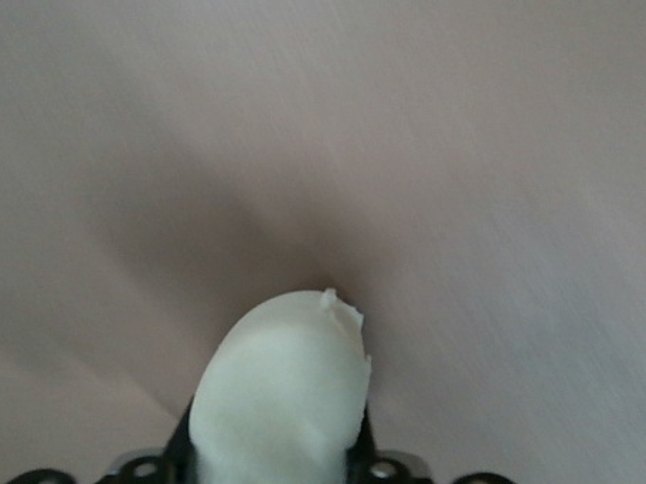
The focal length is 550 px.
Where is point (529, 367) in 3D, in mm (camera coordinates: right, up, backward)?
(62, -38, -167)

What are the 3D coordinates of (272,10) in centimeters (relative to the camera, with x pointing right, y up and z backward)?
(-1.3, 6.0, -14.0)

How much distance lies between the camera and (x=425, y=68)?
0.474 feet

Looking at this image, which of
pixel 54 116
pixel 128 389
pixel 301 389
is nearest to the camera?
pixel 301 389

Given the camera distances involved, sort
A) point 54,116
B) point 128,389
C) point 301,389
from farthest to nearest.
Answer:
point 128,389 > point 54,116 > point 301,389

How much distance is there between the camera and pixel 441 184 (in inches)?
6.00

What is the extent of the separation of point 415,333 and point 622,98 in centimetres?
8.6

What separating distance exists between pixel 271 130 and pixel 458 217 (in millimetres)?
57

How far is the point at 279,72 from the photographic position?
0.144 metres

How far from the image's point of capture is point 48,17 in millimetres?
140

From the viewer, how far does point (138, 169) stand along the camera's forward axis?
150 mm

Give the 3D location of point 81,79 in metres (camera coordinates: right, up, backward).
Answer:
(-0.064, 0.043, -0.144)

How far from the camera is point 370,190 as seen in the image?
0.153 m

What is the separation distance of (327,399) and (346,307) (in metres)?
0.031

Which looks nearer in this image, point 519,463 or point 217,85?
point 217,85

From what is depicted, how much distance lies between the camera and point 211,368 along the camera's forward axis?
0.440 ft

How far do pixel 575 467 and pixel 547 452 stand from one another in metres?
0.011

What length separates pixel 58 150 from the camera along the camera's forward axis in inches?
5.85

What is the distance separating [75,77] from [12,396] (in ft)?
0.328

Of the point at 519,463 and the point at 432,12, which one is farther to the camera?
the point at 519,463

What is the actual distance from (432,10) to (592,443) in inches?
5.51

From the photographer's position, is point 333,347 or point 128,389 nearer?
point 333,347

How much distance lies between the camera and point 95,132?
5.81 inches
